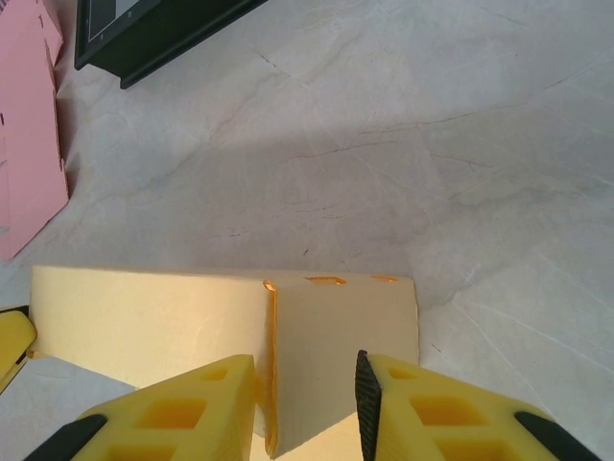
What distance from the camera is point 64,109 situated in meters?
0.412

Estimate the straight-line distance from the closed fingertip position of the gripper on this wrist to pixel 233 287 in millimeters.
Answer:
29

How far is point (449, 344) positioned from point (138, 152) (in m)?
0.280

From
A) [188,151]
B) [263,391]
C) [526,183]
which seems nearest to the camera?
[263,391]

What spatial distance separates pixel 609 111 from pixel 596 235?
46 millimetres

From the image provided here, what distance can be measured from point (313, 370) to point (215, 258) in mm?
163

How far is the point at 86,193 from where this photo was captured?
364 millimetres

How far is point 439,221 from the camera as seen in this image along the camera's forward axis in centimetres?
16.9

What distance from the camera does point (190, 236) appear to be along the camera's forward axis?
0.267 meters

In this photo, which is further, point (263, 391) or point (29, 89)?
point (29, 89)

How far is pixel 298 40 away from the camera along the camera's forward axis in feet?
0.748

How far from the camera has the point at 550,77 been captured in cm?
15.0

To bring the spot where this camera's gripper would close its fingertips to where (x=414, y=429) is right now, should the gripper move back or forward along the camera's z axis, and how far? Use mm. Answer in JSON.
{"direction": "back", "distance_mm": 35}

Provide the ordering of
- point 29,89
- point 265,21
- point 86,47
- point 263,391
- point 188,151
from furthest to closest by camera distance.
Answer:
point 29,89 > point 86,47 > point 188,151 > point 265,21 > point 263,391

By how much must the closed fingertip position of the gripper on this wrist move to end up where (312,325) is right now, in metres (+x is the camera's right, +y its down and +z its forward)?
(0.001, -0.010, 0.010)

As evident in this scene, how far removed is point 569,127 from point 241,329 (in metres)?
0.144

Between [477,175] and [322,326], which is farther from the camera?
[477,175]

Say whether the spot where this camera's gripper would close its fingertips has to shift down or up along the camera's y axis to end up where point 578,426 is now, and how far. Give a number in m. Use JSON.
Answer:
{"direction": "down", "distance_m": 0.035}

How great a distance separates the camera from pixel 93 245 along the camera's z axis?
13.62 inches

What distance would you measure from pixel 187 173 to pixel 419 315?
0.192 meters

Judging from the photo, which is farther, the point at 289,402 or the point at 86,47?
the point at 86,47

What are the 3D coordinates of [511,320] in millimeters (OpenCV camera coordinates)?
(83, 35, 149)

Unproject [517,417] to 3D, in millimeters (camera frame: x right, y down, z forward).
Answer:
(35, 30, 60)

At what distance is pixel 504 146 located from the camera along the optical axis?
157 millimetres

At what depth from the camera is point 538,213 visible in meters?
0.147

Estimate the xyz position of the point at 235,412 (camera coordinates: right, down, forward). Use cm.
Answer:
(-1.2, 3.3, 6.9)

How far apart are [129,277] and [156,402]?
7.3 centimetres
